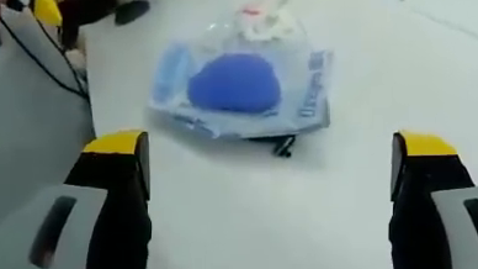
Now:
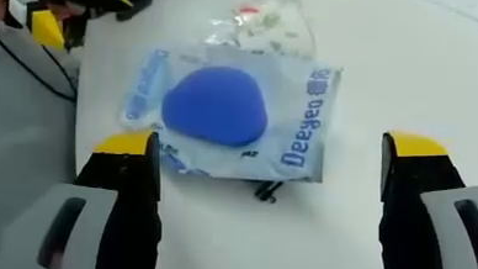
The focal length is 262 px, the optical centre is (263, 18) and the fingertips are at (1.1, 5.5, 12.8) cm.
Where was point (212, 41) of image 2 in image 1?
[221, 37]
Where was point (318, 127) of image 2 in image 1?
[321, 89]
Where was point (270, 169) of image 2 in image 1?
[289, 123]
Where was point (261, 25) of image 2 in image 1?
[264, 23]
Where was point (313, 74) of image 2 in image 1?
[312, 54]
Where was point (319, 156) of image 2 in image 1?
[325, 108]
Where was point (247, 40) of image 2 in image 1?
[252, 35]
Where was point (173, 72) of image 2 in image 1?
[195, 60]
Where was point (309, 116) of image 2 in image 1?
[313, 83]
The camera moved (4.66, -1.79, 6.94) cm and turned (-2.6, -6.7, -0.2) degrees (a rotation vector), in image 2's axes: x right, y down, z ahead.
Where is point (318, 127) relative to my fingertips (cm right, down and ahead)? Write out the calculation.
In image 1: (321, 89)
Lens distortion: too large to triangulate
Depth by eye ~ 16.9 cm
Right of the camera ~ 3.8 cm
Down from the camera ~ 7.7 cm
From the fingertips = (right, down, depth) - fingertips = (3.8, 7.7, 16.9) - (1.1, 5.5, 12.8) = (2.7, 2.2, 4.1) cm
If I closed now, would that point be between the fingertips? no
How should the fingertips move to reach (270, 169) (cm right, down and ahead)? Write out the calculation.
In image 1: (289, 123)
Lens distortion: too large to triangulate
Depth by eye ~ 15.9 cm
Right of the camera ~ 0.5 cm
Down from the camera ~ 10.5 cm
From the fingertips = (right, down, depth) - fingertips = (0.5, 10.5, 15.9) - (1.1, 5.5, 12.8) = (-0.6, 5.0, 3.1) cm
If I closed now, would that point be between the fingertips? no
